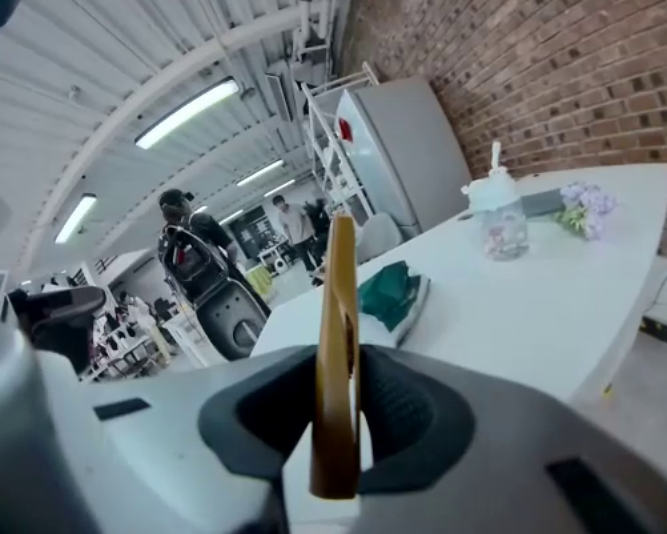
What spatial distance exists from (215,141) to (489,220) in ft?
12.905

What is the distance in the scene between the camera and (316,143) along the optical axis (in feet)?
7.192

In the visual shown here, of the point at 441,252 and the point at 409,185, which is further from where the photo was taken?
the point at 409,185

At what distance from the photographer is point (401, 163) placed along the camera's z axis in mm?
977

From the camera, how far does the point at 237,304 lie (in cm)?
105.6

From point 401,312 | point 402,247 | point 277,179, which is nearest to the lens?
point 401,312

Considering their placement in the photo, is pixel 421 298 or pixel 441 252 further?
pixel 441 252

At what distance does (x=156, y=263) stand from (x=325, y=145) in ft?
17.660

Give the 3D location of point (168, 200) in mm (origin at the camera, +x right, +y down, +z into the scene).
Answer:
(-1064, -398, 1043)

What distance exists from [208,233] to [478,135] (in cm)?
173.4

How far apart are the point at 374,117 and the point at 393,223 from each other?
61.8cm

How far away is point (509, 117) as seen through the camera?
0.628m

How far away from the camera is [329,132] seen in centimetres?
137.2

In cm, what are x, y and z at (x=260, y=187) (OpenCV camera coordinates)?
(-182.9, -194.1, 457.6)

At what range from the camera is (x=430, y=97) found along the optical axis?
896 mm

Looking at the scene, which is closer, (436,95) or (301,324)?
(301,324)

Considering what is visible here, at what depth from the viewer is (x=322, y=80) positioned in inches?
77.39

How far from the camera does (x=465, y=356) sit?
0.679 feet

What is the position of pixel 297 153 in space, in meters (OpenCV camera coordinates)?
(-0.916, -2.779, 4.469)

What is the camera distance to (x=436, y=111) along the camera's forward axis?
0.919 meters

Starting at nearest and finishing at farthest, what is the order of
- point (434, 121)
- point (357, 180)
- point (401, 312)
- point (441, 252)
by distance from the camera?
1. point (401, 312)
2. point (441, 252)
3. point (434, 121)
4. point (357, 180)

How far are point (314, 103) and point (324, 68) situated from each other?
45.04 inches

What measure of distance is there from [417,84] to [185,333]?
2361 mm
